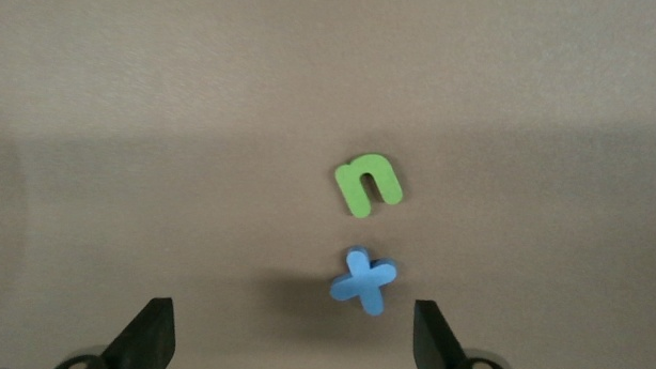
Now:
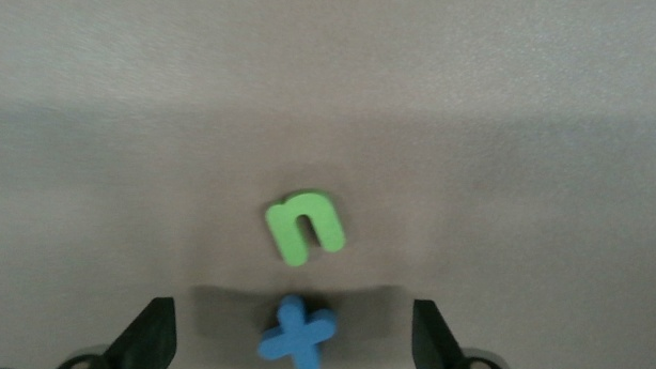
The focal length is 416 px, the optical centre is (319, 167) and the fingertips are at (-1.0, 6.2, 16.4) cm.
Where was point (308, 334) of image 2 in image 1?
[373, 277]
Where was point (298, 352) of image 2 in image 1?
[365, 293]
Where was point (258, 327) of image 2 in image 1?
[330, 273]
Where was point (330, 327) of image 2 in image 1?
[392, 272]
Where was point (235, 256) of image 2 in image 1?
[309, 211]
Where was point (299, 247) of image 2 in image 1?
[364, 201]
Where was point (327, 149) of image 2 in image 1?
[384, 118]
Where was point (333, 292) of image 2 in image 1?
[394, 241]
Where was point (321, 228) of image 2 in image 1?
[381, 184]
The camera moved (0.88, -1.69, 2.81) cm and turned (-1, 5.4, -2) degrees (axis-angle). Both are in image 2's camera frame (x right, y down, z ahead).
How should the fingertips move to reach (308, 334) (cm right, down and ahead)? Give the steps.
In image 1: (373, 277)
Lens distortion: small
With the camera's turn undone = (373, 277) rotated by (1, -5.4, 2) degrees = (330, 270)
Disparity in y = 270 − 334 = -64 px
Pixels from centre = 270 − 167 = 103 px
Depth = (focal length × move down − pixels from centre × move ahead) / disparity = (416 × (-1.69) − 103 × 2.81) / (-64) = (-703.04 − 289.43) / (-64) = -992.47 / (-64) = 15.5 cm
Right of the camera = (x − centre x) × depth / focal length = (308 − 319) × 15.5 / 416 = -0.4 cm
Down from the camera = (y − centre y) × depth / focal length = (334 − 167) × 15.5 / 416 = 6.2 cm
Offset = (right, down, depth) − fingertips = (-0.4, 6.2, 15.5) − (-1.0, 6.2, 16.4) = (0.6, 0.0, -0.9) cm
Would closing now pinch that exact spot? yes
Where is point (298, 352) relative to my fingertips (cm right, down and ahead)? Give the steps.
In image 1: (365, 293)
Lens distortion: small
With the camera's turn undone = (365, 293) rotated by (1, -5.4, 2) degrees = (321, 285)
Disparity in y = 285 − 352 = -67 px
Pixels from centre = 285 − 167 = 118 px
Depth = (focal length × move down − pixels from centre × move ahead) / disparity = (416 × (-1.69) − 118 × 2.81) / (-67) = (-703.04 − 331.58) / (-67) = -1034.62 / (-67) = 15.4 cm
Right of the camera = (x − centre x) × depth / focal length = (298 − 319) × 15.4 / 416 = -0.8 cm
Down from the camera = (y − centre y) × depth / focal length = (352 − 167) × 15.4 / 416 = 6.8 cm
Offset = (right, down, depth) − fingertips = (-0.8, 6.8, 15.4) − (-1.0, 6.2, 16.4) = (0.2, 0.6, -1.0) cm
Would closing now pinch that exact spot? yes
